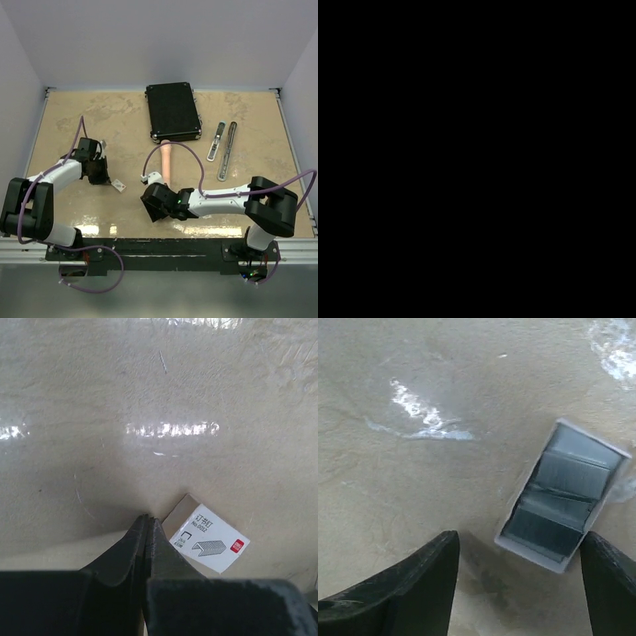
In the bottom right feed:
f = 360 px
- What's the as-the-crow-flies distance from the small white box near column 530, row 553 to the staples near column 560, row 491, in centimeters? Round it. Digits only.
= 3
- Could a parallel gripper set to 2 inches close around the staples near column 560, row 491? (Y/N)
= Y
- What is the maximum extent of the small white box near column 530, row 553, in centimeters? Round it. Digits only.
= 6
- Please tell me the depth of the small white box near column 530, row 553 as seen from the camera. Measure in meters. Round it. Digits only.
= 0.16
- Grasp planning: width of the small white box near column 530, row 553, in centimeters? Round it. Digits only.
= 3
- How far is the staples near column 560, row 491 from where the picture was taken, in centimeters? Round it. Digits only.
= 15
